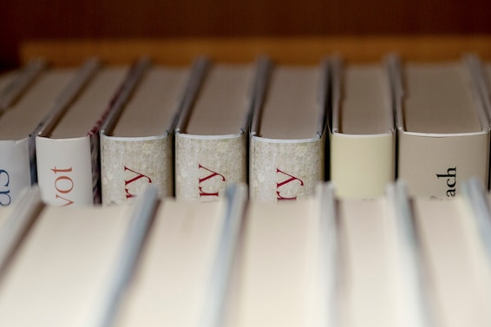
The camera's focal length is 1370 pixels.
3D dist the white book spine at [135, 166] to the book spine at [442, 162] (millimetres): 147
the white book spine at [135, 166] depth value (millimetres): 656
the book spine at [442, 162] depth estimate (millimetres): 651
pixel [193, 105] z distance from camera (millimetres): 699
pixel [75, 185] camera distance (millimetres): 661
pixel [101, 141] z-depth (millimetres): 657
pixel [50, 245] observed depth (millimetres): 551
